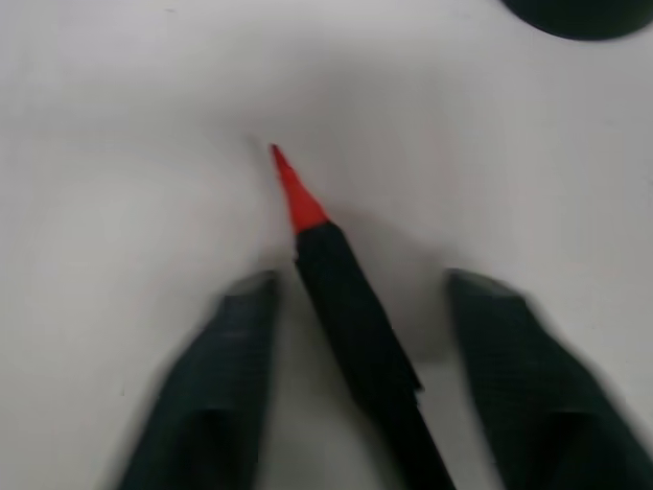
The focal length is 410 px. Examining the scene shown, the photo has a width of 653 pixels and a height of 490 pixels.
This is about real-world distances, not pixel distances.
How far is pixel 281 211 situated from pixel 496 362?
59mm

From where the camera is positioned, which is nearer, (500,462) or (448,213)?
(500,462)

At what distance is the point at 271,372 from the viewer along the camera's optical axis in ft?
0.272

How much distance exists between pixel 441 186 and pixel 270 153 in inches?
1.80

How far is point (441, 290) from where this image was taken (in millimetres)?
99

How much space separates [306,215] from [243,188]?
0.058 ft

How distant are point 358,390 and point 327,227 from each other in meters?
0.039

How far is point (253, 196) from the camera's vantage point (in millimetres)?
104

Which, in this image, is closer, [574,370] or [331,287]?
[574,370]

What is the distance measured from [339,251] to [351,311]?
0.015 m

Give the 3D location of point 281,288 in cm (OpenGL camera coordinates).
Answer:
(-1.0, -1.0, -9.7)

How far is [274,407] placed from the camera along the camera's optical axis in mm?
87

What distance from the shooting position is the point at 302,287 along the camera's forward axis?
0.099 meters

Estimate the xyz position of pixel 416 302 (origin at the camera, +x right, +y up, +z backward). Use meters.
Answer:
(0.021, -0.014, -0.097)

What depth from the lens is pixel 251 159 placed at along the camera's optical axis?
0.107 metres

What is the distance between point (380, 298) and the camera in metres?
0.098

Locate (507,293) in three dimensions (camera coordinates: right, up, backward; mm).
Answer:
(37, -10, -84)

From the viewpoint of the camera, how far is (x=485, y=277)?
0.318 feet

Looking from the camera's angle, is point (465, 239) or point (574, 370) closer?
point (574, 370)

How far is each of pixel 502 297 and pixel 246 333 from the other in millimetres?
50

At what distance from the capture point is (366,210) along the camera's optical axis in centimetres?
10.5
